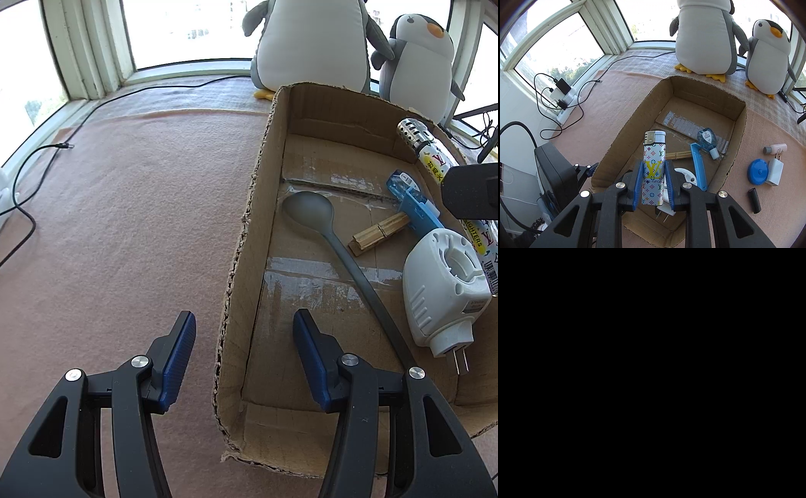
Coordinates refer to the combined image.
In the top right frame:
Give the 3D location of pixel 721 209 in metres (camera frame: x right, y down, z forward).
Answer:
(0.042, 0.047, 0.052)

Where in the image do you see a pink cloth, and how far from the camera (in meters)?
[618, 91], 0.335 meters

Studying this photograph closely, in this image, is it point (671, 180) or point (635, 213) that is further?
point (635, 213)

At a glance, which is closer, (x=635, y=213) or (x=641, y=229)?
(x=641, y=229)

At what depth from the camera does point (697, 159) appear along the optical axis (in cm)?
16.7

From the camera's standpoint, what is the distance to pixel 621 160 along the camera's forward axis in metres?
0.215

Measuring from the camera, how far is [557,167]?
0.076 metres

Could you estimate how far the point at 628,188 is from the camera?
77mm

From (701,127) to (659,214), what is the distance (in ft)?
0.593

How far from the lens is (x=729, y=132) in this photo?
195 millimetres

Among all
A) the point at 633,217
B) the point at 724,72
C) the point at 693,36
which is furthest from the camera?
the point at 724,72

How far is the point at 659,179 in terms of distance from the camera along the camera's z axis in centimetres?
11.3

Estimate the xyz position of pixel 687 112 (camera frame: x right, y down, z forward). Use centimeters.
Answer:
(7.0, -4.2, 23.8)

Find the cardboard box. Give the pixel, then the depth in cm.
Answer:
(740, 133), 14.3 cm

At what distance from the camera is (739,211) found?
0.149 ft

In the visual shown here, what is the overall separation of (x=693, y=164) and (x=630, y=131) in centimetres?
12.5

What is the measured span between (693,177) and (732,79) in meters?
0.292

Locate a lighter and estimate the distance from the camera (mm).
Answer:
(654, 168), 115 mm

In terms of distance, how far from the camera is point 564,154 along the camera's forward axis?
29.8cm

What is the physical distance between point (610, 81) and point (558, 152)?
356 millimetres
